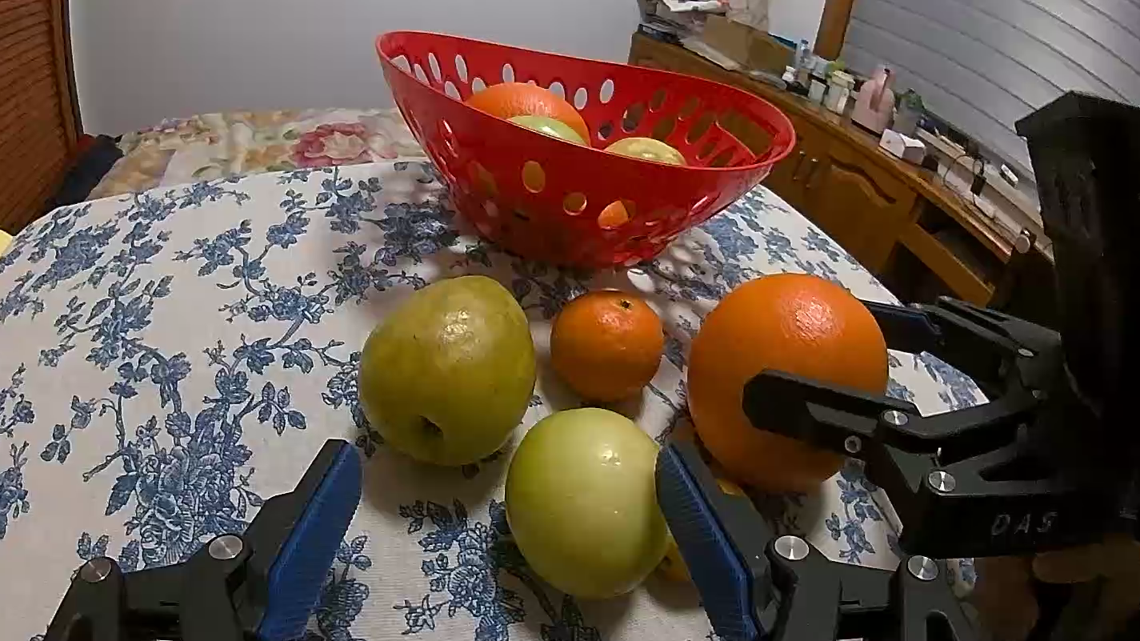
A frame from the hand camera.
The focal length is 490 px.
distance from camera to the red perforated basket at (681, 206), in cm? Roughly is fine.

20

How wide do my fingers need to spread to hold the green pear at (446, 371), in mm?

54

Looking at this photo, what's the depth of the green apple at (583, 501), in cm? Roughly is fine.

11

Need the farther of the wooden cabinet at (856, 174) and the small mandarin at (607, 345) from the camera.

wooden cabinet

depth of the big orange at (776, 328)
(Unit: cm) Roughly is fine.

14

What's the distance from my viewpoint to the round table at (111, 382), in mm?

159

